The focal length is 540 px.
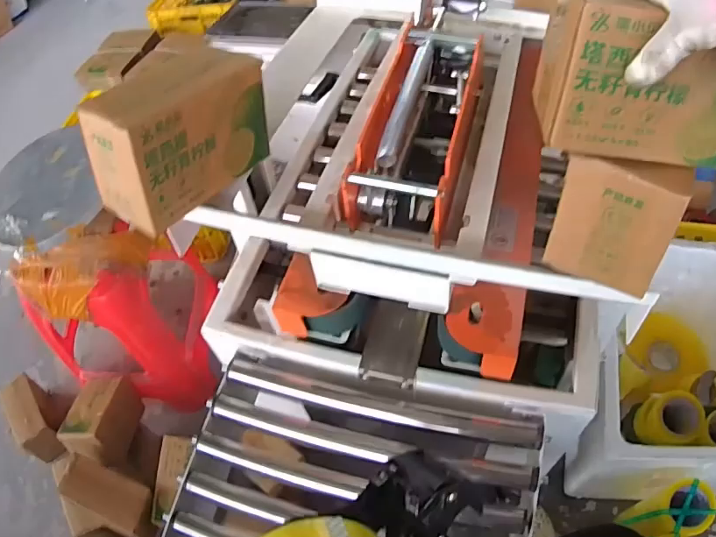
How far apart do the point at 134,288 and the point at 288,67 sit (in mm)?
529

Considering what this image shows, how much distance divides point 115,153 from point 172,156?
57mm

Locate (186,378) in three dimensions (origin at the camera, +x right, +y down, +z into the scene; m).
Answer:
(-0.387, 0.251, 1.145)

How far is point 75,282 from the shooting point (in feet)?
3.034

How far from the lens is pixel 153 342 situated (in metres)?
1.057

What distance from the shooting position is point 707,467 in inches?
30.11

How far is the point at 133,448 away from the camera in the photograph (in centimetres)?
107.4

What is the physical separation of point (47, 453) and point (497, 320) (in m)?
1.115

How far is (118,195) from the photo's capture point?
20.05 inches

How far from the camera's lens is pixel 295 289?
659 millimetres

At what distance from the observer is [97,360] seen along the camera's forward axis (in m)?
1.321

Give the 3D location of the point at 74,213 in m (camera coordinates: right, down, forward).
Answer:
(-0.490, -0.077, 0.827)

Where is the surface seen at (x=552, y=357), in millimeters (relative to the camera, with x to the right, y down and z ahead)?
(361, 176, 963)

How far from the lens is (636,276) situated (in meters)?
0.414

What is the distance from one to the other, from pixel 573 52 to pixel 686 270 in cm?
100.4

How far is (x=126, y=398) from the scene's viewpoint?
1.095 m
